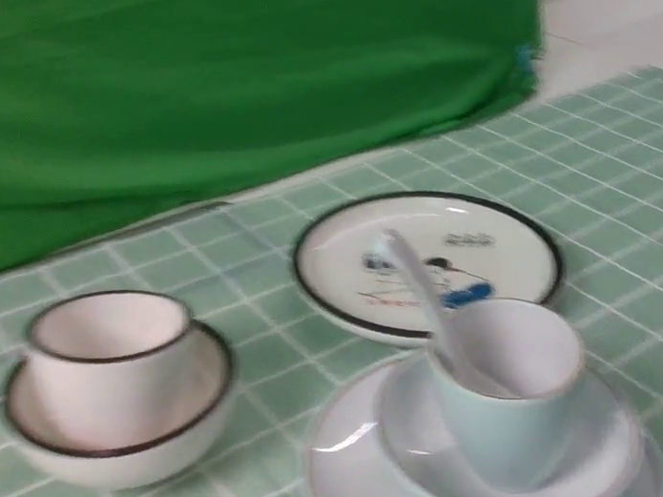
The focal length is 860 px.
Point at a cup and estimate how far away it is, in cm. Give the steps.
Location: (523, 346)
Edge pixels: (443, 410), (583, 378)
Size in pixels = √((583 - 443)² + (410 - 378)²) = 144 px
Actual size ≈ 6.6 cm
Depth = focal length · actual size / size in pixels = 860 · 6.6 / 144 = 39.4 cm
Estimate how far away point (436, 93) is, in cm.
85.4
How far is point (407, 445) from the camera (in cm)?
44.8
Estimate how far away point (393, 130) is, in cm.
82.2
